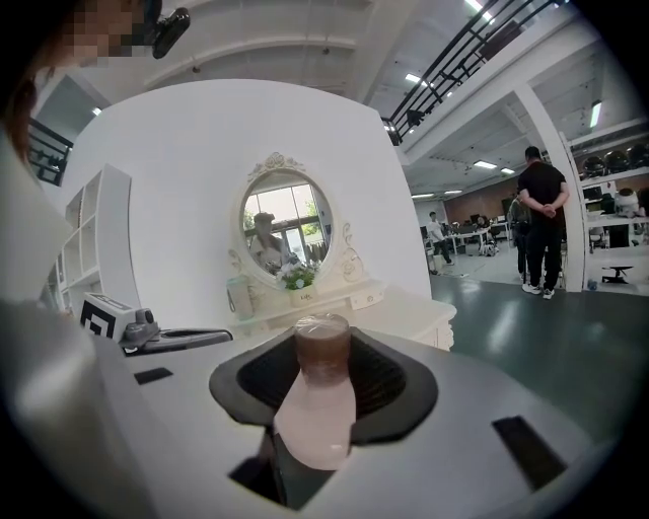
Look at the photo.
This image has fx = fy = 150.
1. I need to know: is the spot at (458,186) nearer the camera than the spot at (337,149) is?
no
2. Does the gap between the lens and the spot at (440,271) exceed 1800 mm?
yes
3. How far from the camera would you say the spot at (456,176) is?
~3411 mm
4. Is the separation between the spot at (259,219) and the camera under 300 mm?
no
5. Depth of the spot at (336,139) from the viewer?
~788 mm
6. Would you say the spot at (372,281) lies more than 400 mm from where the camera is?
yes
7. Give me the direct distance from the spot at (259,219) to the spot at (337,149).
~598 mm
